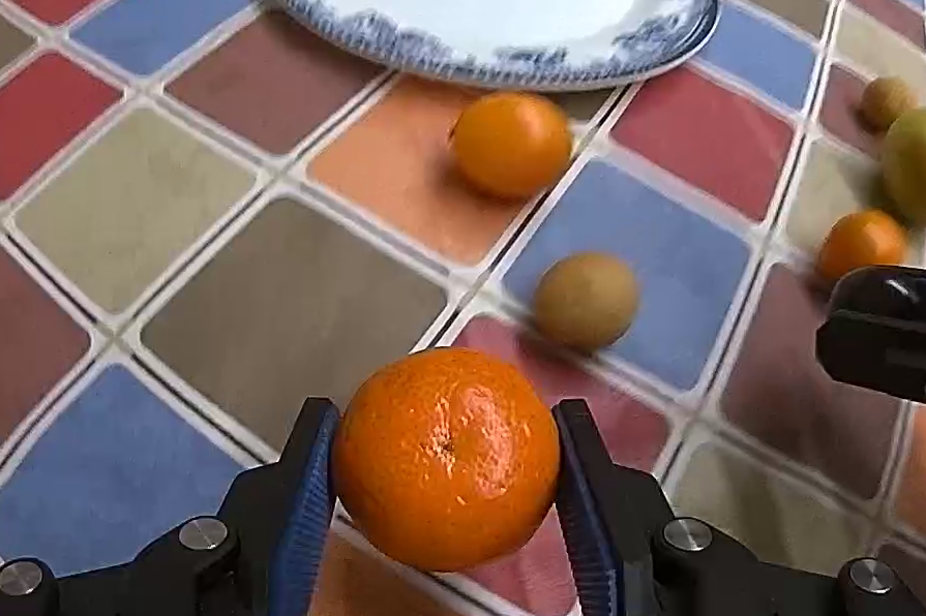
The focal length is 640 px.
Q1. If the round orange fruit at x=448, y=450 and the tan round fruit at x=586, y=301 were lined up directly in front of the lens without changing how far each is from it, which would stay fully visible, the tan round fruit at x=586, y=301 or the round orange fruit at x=448, y=450?
A1. the round orange fruit

Q2. Scanning this photo from bottom to top, which do you reach first, the tan round fruit at x=586, y=301 or the round orange fruit at x=448, y=450?
A2. the round orange fruit

